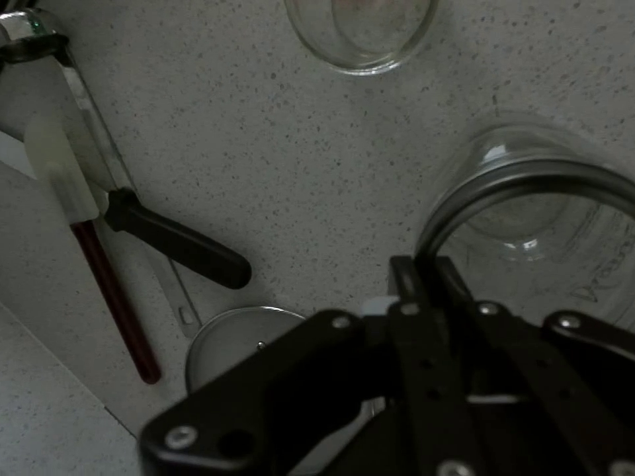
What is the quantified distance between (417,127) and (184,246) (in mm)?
199

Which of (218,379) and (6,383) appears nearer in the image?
(218,379)

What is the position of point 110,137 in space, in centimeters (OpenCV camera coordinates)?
(-16.6, -8.1, 39.5)

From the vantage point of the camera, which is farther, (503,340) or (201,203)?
(201,203)

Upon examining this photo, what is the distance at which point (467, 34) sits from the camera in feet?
0.97

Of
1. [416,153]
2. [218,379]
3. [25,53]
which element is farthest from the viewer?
[25,53]

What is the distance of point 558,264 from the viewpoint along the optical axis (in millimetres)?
319

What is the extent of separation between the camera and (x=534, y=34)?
284 millimetres

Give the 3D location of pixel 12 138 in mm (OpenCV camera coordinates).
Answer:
(-256, -84, 416)

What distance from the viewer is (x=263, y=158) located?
36.1 cm

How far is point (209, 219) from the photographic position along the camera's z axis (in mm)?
391

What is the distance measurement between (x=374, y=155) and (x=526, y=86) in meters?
0.10

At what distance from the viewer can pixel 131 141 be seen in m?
0.39

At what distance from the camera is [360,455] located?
83mm

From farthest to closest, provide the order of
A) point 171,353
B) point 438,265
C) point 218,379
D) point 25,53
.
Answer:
1. point 171,353
2. point 25,53
3. point 438,265
4. point 218,379

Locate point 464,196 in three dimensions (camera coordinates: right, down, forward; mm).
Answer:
(51, -15, 167)

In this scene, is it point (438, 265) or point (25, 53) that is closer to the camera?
point (438, 265)

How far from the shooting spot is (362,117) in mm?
330

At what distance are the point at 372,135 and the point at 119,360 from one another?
1.077 ft

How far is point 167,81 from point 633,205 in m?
0.32

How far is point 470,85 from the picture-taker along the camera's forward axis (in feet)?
0.99

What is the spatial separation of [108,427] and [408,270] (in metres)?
0.45

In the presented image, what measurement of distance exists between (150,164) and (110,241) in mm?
86
